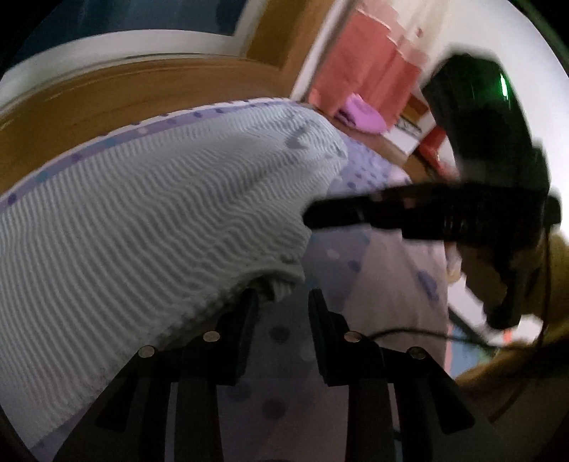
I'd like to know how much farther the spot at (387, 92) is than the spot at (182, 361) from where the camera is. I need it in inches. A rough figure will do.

22 inches

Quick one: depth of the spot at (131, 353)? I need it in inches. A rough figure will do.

3 inches

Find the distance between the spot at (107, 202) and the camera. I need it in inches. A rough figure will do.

5 inches

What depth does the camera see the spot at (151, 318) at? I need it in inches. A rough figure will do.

4 inches

